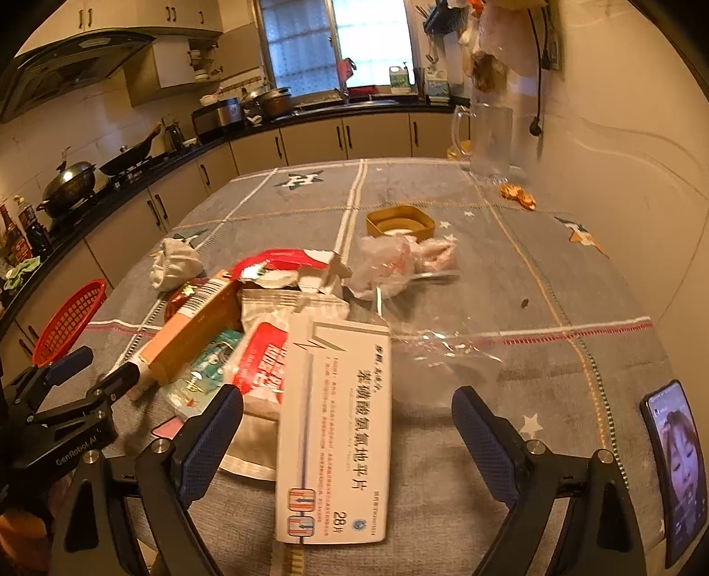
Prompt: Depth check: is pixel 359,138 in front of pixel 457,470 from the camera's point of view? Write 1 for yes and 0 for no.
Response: 0

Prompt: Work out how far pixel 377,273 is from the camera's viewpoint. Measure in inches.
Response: 8.7 inches or so.

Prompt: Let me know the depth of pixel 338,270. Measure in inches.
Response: Maybe 8.6 inches.

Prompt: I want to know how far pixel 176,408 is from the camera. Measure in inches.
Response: Somewhere near 5.8 inches.

